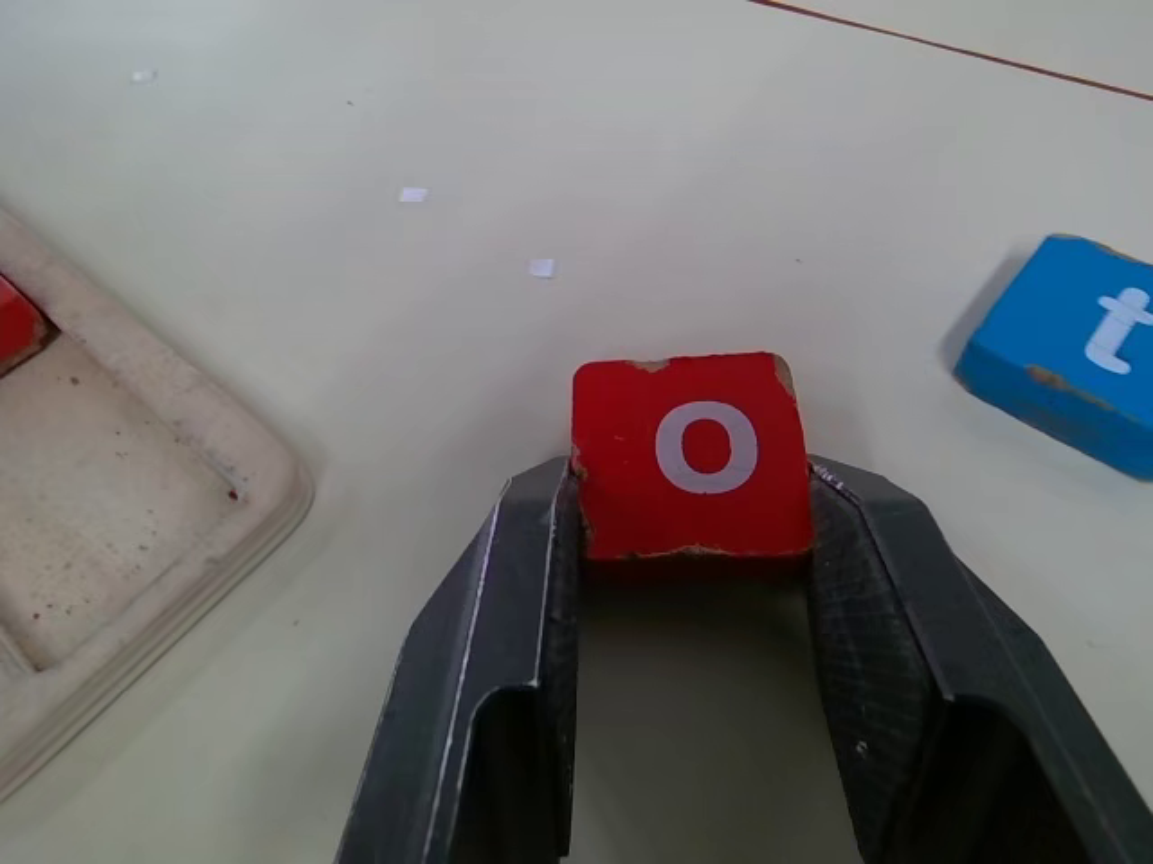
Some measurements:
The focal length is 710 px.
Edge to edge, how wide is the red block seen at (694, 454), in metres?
0.030 m.

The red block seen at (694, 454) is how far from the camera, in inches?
3.7 in.

